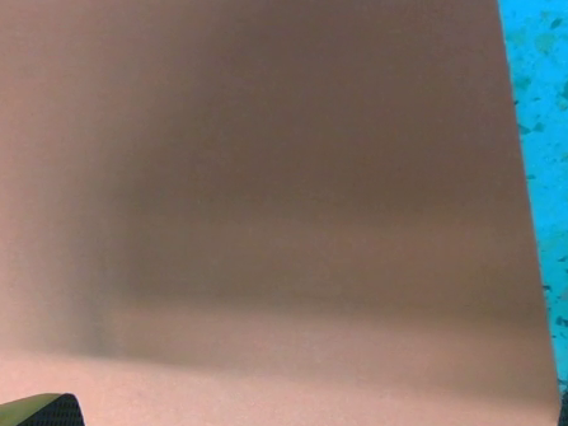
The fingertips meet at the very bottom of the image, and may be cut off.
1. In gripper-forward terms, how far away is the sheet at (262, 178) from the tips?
2.1 cm
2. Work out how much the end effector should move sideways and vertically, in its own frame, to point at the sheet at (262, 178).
Left by 1.1 cm, then up by 4.0 cm
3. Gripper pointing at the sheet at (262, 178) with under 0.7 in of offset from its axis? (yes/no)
No
